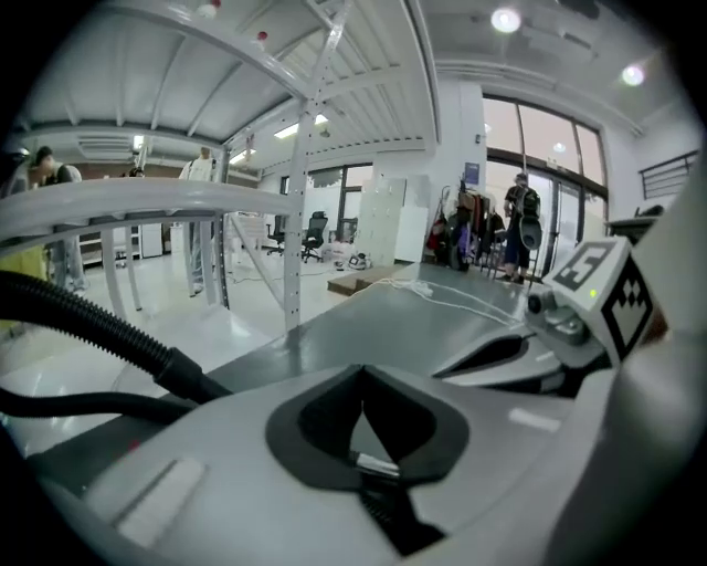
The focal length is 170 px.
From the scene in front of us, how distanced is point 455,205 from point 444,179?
0.976m

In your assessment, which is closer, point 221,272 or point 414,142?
point 221,272

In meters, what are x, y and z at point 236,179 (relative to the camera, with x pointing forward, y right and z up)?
(4.587, -4.269, 3.666)

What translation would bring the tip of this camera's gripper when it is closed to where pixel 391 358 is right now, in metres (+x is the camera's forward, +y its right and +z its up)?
(0.288, 0.080, -0.141)

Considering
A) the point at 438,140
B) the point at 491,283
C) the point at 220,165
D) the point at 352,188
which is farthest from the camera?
the point at 352,188

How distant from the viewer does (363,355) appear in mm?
400

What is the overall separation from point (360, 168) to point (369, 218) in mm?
2004

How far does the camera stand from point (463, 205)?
2.413 meters

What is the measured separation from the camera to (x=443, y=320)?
25.03 inches

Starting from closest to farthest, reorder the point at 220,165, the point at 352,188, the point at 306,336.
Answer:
1. the point at 306,336
2. the point at 220,165
3. the point at 352,188

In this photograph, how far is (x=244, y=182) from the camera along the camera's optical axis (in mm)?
4992

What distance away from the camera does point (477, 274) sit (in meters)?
2.337

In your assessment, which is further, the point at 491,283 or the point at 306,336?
the point at 491,283

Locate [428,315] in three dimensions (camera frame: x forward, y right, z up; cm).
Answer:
(66.6, 30.0, -14.0)

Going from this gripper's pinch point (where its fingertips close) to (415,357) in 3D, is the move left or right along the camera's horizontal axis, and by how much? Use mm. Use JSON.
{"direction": "right", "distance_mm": 147}

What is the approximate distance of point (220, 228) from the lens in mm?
691

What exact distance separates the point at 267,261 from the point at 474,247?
4.144 metres

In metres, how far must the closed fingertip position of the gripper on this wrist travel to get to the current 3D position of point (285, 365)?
0.304

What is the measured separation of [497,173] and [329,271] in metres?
4.311

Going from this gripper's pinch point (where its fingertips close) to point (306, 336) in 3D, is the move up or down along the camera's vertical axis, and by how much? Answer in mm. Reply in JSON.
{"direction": "down", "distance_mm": 98}

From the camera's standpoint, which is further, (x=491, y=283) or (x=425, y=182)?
(x=425, y=182)

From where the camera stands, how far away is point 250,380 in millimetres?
267

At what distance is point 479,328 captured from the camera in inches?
22.71

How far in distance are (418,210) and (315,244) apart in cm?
232.8

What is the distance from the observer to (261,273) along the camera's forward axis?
55.0cm

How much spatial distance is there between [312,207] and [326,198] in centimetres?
62.1

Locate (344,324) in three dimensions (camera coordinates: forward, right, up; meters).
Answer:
(0.536, -0.043, -0.137)
